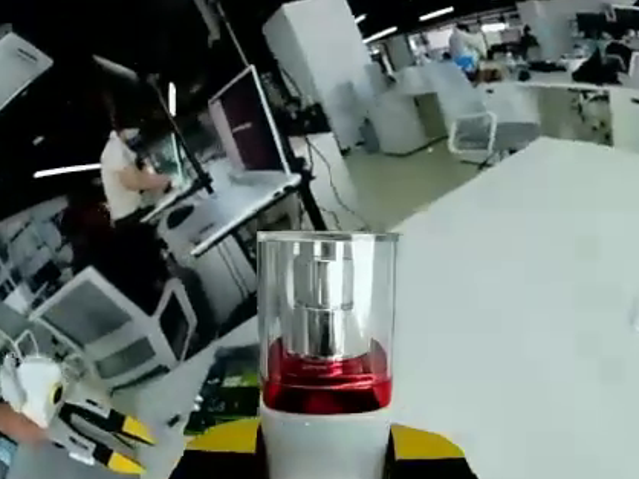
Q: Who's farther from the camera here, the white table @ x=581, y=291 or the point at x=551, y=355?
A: I think the white table @ x=581, y=291.
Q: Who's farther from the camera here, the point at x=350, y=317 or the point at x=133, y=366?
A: I think the point at x=133, y=366.
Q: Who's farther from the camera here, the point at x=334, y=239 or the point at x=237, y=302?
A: I think the point at x=237, y=302.
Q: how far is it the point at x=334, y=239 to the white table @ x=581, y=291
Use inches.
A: Roughly 14.8 inches.
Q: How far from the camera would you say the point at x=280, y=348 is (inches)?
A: Roughly 3.3 inches.
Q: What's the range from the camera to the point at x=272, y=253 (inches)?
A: Estimated at 3.4 inches.
